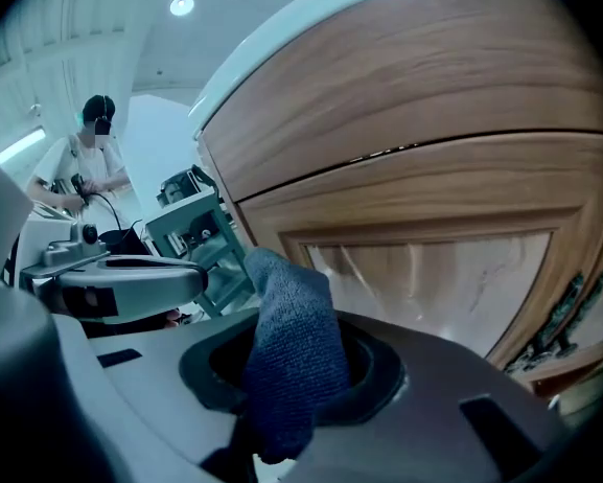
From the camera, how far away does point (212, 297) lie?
867 millimetres

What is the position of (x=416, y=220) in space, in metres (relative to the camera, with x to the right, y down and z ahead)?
(0.057, -0.010, 0.069)

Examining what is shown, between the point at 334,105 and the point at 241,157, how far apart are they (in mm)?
72

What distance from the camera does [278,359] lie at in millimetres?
60

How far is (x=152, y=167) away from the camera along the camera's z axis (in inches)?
83.80

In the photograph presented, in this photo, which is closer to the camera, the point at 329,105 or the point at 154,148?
the point at 329,105

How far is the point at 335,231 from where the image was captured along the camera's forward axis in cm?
10.0

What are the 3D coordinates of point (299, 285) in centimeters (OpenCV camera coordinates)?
(-0.1, 2.3, 7.9)

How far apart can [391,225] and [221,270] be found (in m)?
1.377

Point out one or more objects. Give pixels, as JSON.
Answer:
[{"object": "pale wooden cabinet door", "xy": [448, 277]}, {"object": "dark blue knitted cloth", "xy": [288, 324]}]

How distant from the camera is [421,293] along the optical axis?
9.3 centimetres

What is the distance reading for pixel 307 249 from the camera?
0.126 meters

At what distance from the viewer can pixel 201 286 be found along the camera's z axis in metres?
0.101

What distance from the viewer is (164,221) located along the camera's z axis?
1.905 feet

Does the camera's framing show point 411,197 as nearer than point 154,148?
Yes

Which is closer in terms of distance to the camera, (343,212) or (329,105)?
(329,105)

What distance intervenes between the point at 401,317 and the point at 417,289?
0.036m

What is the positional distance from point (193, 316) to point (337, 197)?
1.376 m
